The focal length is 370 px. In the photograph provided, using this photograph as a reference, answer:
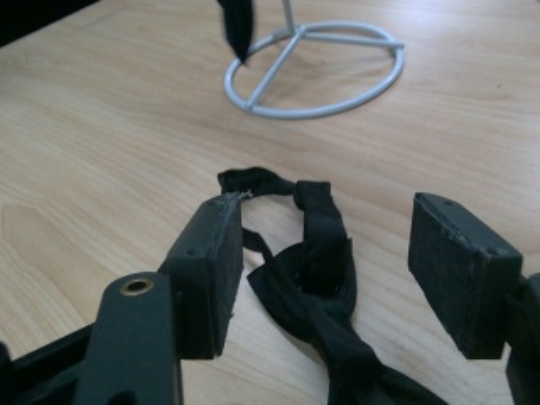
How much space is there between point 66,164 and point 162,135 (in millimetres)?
69

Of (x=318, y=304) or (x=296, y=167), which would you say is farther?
(x=296, y=167)

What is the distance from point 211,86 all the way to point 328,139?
0.399 ft

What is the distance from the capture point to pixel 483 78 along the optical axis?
8.88 inches

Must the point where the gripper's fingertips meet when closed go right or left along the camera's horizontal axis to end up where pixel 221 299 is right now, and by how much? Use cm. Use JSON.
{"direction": "left", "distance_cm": 2.7}

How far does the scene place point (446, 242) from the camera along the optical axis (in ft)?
0.262

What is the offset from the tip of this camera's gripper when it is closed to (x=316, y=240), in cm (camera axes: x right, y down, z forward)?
(0.0, 0.8, 2.4)

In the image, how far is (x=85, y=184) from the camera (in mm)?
242

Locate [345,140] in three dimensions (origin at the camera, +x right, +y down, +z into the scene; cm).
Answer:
(4.5, -3.6, 21.4)

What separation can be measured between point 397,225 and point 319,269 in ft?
0.172

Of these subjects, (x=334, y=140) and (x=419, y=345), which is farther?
(x=334, y=140)

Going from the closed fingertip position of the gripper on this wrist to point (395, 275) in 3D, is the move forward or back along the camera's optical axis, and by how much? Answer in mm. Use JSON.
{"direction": "forward", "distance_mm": 39}

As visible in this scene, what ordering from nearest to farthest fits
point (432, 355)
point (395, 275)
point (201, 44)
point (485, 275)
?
point (485, 275) → point (432, 355) → point (395, 275) → point (201, 44)

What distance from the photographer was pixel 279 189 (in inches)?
7.45

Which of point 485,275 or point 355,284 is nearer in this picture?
point 485,275

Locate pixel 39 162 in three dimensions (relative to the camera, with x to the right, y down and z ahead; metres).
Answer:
(-0.163, -0.028, 0.272)

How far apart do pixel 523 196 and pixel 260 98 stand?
0.177 meters

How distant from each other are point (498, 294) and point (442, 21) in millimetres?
293

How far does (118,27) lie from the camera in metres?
0.440

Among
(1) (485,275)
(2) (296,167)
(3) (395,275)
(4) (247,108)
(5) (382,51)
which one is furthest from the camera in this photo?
(5) (382,51)

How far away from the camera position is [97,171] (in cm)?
25.0

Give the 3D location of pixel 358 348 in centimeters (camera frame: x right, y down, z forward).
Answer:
(2.2, 3.6, 9.0)

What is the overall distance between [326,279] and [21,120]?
316mm

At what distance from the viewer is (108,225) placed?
8.28 inches

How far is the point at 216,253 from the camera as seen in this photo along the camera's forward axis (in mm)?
75

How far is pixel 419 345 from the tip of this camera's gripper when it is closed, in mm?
62

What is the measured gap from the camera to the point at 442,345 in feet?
0.420
